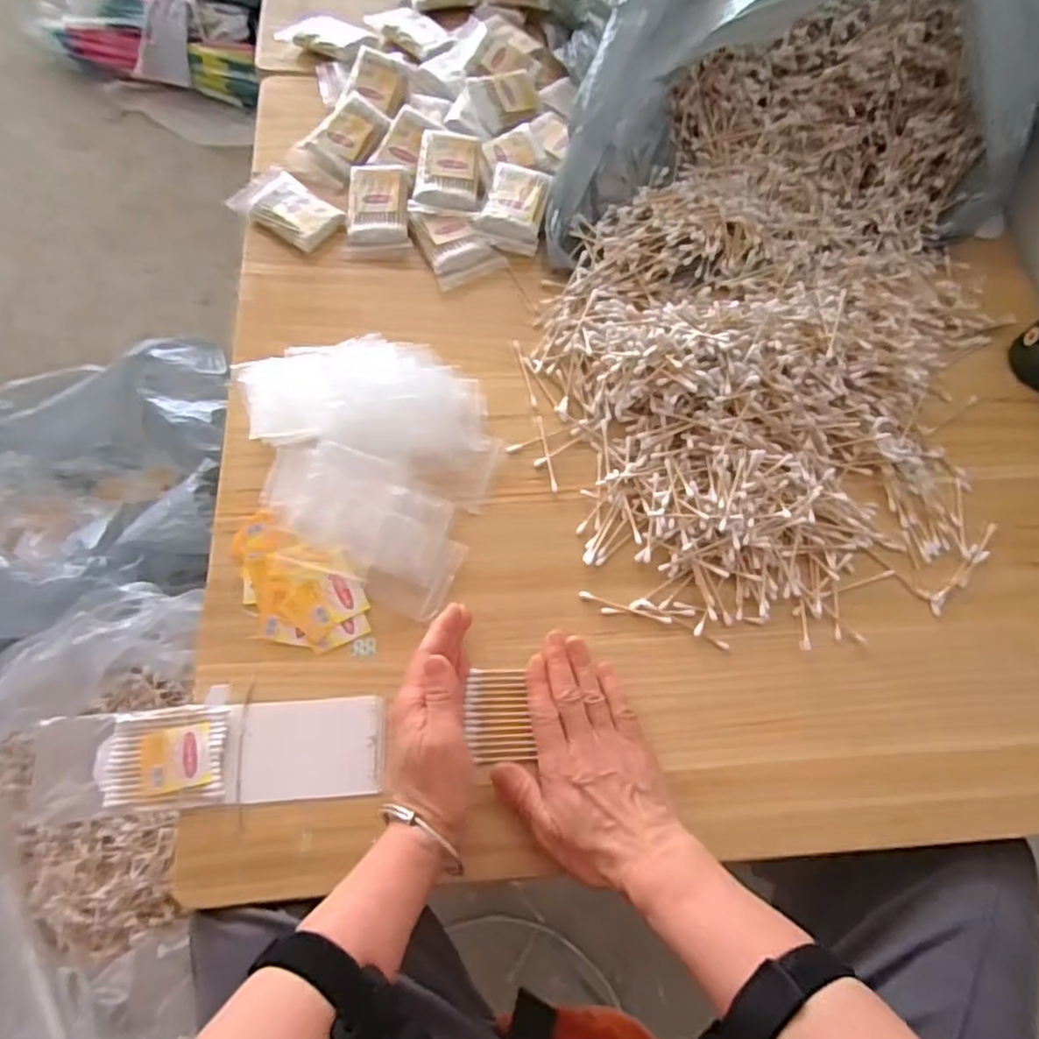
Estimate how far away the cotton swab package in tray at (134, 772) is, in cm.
43.8
